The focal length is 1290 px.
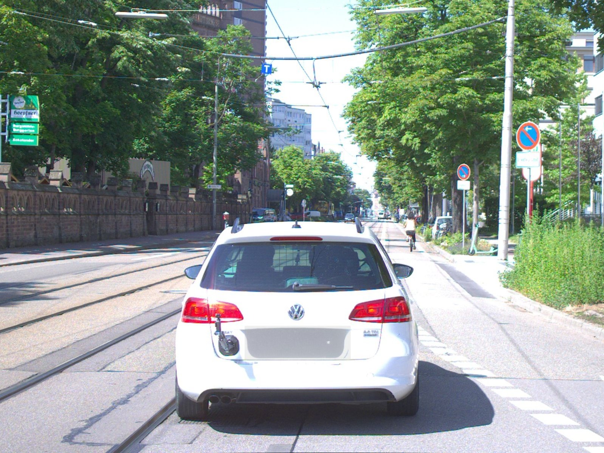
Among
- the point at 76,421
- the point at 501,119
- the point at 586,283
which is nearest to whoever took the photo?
the point at 76,421

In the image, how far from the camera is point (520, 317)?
20.2 metres

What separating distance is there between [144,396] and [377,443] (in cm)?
275

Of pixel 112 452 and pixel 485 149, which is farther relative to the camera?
pixel 485 149

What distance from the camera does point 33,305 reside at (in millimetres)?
20373

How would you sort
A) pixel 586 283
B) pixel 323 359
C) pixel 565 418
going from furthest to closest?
pixel 586 283, pixel 565 418, pixel 323 359

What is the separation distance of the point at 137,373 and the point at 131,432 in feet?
10.9

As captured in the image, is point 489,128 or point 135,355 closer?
point 135,355

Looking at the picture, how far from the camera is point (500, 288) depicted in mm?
28575

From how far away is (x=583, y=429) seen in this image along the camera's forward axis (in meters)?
9.26

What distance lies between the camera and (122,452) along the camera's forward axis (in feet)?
27.7

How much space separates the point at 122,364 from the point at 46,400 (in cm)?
230

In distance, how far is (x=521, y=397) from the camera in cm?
1087

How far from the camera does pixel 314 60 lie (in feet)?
135

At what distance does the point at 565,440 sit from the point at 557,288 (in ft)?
44.9

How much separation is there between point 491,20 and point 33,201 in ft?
59.4

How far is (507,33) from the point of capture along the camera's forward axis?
48735mm

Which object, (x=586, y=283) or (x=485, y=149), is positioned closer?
(x=586, y=283)

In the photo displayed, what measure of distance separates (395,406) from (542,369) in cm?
521

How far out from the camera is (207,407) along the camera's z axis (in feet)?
27.9

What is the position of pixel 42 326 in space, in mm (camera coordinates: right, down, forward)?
(-3345, 1281, 16683)

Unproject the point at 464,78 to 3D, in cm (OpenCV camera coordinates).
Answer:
(617, -556, 4885)

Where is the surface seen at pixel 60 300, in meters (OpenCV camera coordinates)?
(-3.99, 1.21, 21.45)
